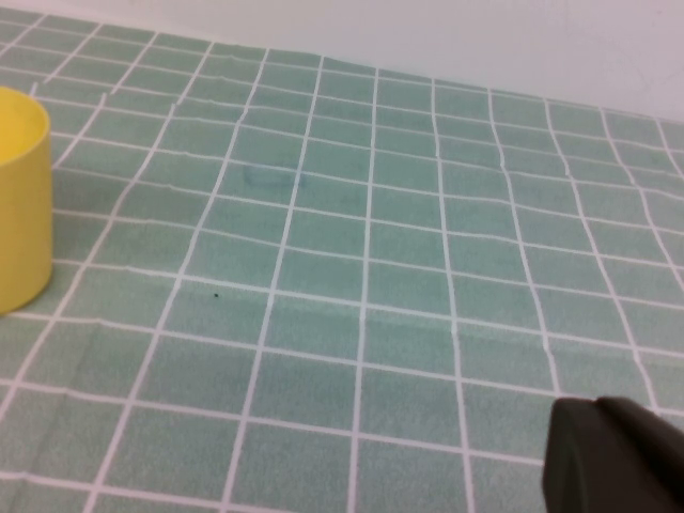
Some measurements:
> Find the distance between the spot at (220,247) and the camera. I need it in cm. Leave out the unit.
36.1
> What's the camera depth reading for the spot at (674,395)? I need it in cm. Leave out the unit.
32.5
> What is the depth value of the spot at (122,347)? I need it in cm. Leave out the unit.
29.8
